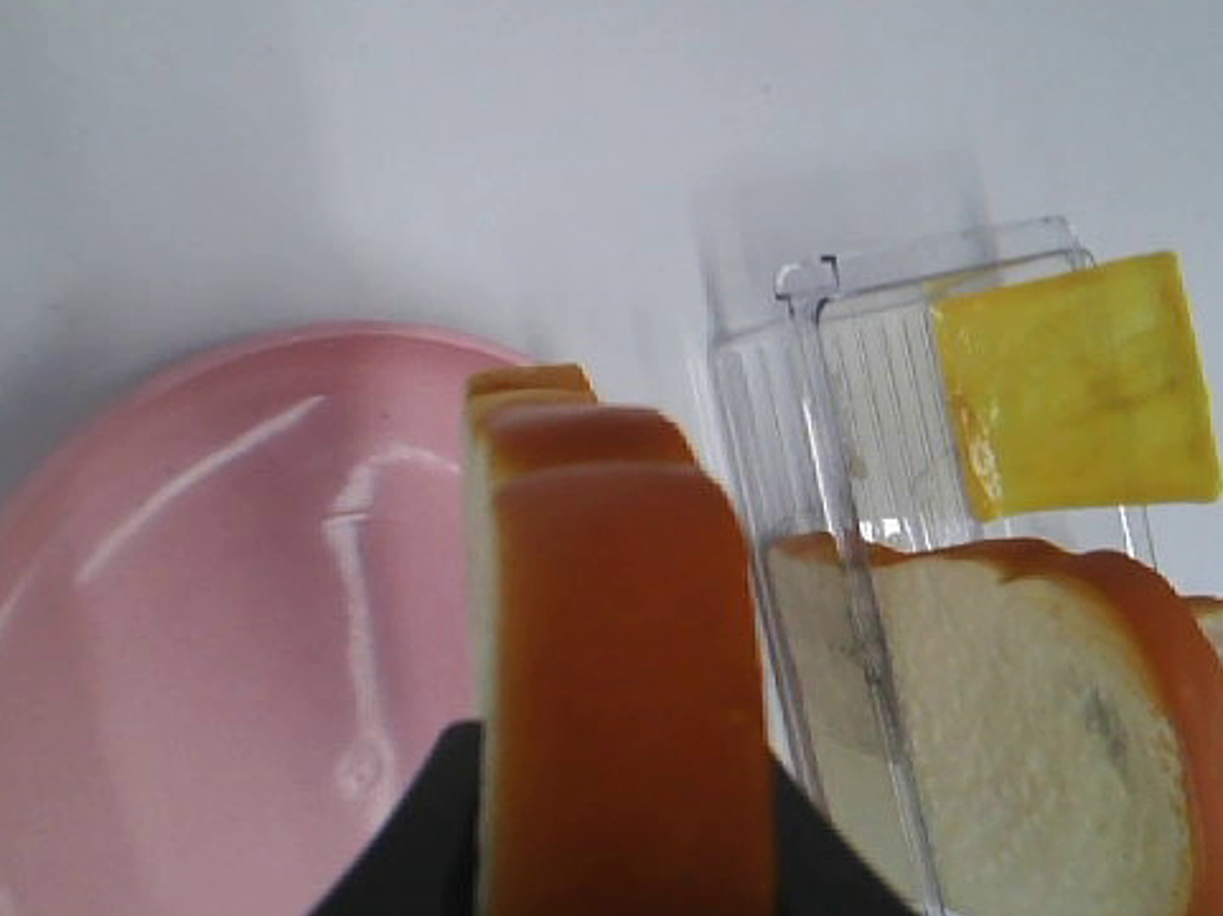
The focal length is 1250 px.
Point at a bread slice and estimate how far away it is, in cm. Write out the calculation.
Location: (629, 894)
Endpoints: (483, 776), (768, 770)
Apparent size = sqrt((768 - 483)^2 + (776 - 770)^2) = 285 px
Real size: about 1.8 cm
Distance from the camera = focal length * real size / apparent size = 1250 * 1.8 / 285 = 7.9 cm
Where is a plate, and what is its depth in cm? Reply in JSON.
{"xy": [186, 670], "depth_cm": 28.2}
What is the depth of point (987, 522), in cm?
44.7
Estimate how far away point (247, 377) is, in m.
0.280
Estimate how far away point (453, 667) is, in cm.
32.1
